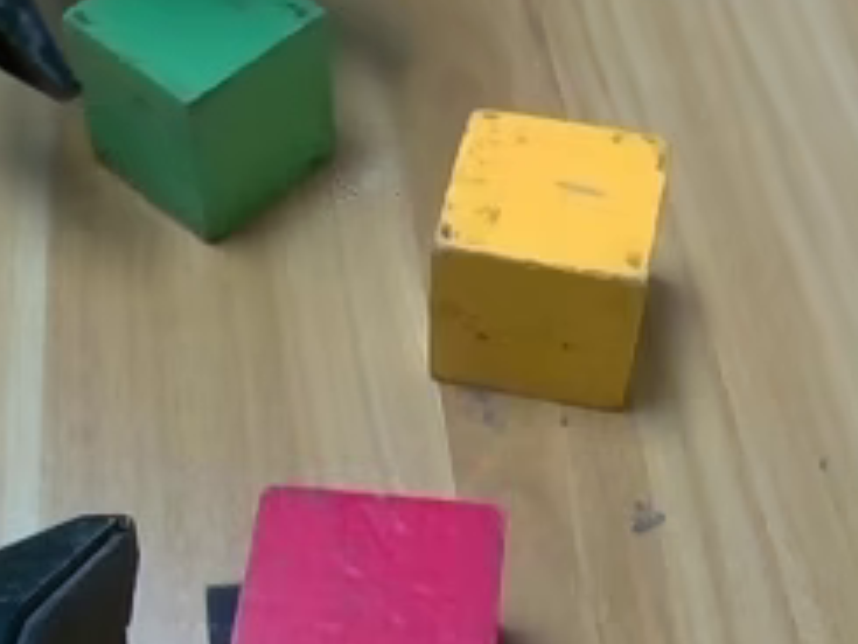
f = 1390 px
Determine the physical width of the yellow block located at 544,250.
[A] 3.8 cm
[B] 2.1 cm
A
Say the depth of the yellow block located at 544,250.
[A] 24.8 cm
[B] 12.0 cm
A
